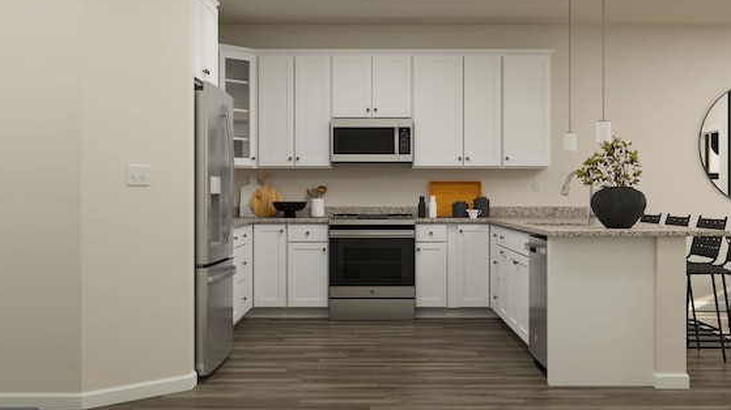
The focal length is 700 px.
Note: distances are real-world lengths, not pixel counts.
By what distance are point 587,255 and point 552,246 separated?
0.21 m

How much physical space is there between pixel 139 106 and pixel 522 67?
3.82m

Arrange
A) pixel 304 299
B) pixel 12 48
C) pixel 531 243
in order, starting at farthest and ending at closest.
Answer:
1. pixel 304 299
2. pixel 531 243
3. pixel 12 48

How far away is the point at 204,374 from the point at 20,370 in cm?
99

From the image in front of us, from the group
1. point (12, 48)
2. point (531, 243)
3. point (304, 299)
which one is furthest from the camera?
point (304, 299)

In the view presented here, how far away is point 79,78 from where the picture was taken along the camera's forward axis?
360 centimetres

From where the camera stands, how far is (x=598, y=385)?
4.01 m

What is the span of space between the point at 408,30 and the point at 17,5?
3.94 metres

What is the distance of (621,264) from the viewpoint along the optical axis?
400 centimetres

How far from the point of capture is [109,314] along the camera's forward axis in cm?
373

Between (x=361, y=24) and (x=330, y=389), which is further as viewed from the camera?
(x=361, y=24)

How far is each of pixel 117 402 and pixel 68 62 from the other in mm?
1798

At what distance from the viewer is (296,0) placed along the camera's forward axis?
598 centimetres

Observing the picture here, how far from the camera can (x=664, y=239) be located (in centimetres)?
396

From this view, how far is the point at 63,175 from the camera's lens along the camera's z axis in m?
3.60

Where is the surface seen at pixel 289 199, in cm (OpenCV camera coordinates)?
(-74, -6, 687)

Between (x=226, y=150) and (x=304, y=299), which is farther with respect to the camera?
(x=304, y=299)

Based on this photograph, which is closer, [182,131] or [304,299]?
[182,131]

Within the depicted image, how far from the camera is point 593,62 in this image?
6.78m

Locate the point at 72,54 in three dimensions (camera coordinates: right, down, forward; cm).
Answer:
(-149, -77, 360)

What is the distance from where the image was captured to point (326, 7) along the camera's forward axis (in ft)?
20.3

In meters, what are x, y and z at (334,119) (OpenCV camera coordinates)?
(-0.29, -0.79, 6.47)

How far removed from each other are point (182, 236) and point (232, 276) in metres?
0.83
